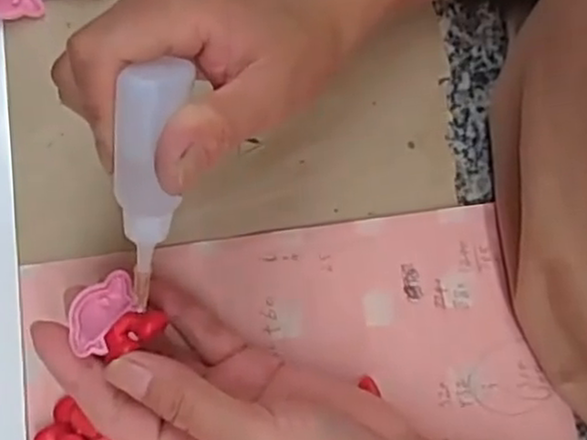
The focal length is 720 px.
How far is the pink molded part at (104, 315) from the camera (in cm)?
28.7
